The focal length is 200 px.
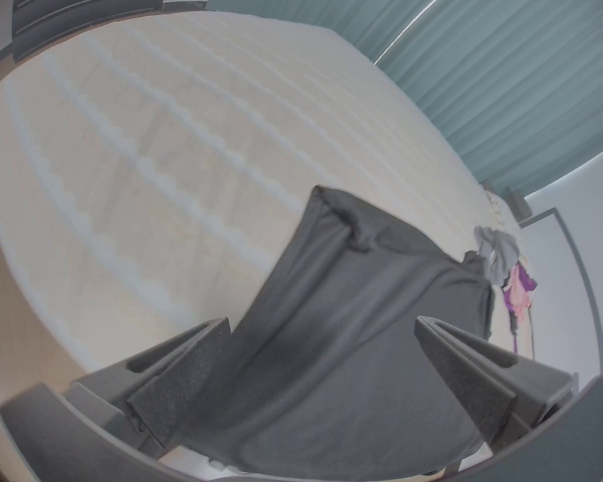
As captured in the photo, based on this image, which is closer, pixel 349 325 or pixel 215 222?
pixel 215 222

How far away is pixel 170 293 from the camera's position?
143mm

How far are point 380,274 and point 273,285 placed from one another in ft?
0.466

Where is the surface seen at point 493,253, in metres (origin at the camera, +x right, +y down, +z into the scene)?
(0.610, 0.053, 0.478)

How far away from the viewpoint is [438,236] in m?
0.376

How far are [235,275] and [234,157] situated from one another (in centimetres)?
12.8

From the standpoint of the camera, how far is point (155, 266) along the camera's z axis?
143mm

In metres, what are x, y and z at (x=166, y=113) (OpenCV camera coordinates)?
(-0.157, -0.140, 0.181)

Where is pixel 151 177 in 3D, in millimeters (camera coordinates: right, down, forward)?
(-140, -55, 158)

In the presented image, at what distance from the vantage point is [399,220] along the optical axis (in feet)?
1.003

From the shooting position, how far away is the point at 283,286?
0.183 m

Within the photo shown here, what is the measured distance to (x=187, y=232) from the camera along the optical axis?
0.164 m

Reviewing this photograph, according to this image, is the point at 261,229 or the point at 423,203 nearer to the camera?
the point at 261,229

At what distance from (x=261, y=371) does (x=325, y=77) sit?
0.575 m

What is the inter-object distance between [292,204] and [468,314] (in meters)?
0.432

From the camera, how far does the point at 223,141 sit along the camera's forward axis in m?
0.207

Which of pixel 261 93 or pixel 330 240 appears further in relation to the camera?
pixel 261 93

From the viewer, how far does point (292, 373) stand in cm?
15.8

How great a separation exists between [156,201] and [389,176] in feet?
1.215

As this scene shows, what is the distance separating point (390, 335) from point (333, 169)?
238 mm

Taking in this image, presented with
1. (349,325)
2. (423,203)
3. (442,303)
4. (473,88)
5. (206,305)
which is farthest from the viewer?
(473,88)

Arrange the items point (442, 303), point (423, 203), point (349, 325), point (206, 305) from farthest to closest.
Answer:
1. point (423, 203)
2. point (442, 303)
3. point (349, 325)
4. point (206, 305)

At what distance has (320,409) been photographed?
157 millimetres
